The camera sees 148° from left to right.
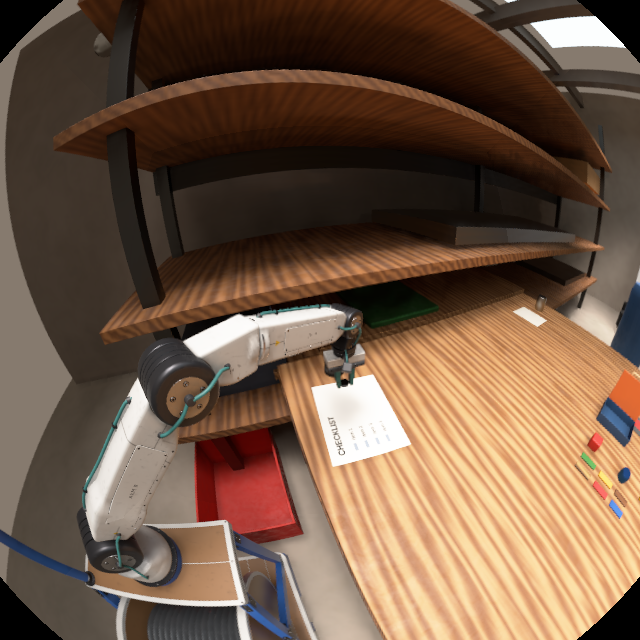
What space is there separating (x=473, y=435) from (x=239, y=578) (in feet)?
2.673

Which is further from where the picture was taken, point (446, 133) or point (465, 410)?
point (446, 133)

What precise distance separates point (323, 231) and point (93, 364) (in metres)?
2.955

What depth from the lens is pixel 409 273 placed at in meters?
0.910

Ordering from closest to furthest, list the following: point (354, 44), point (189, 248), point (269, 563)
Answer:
1. point (269, 563)
2. point (354, 44)
3. point (189, 248)

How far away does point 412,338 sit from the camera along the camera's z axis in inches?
47.03

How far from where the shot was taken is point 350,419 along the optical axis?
80.5 cm

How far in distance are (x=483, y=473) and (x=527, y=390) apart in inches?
19.11

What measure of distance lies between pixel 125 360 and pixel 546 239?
14.326 feet

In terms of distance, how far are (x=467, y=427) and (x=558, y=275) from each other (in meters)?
3.261

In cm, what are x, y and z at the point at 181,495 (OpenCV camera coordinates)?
(-90.1, 114.1, 114.4)

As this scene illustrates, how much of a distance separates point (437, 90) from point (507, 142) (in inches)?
49.81

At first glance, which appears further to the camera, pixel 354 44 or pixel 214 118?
pixel 354 44

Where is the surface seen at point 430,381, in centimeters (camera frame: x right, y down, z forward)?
(45.3, 25.2, 92.3)

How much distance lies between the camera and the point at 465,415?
2.448 ft

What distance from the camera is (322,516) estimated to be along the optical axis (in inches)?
42.53

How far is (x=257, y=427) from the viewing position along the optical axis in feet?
3.408

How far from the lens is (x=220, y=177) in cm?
142.3

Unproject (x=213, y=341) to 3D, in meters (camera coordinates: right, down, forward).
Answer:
(-0.160, 0.032, 0.348)

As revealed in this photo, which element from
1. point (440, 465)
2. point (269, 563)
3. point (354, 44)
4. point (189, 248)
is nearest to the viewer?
point (440, 465)

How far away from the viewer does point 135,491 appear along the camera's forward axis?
251 millimetres

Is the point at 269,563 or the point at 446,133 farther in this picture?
the point at 446,133

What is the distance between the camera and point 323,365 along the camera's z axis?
3.531ft
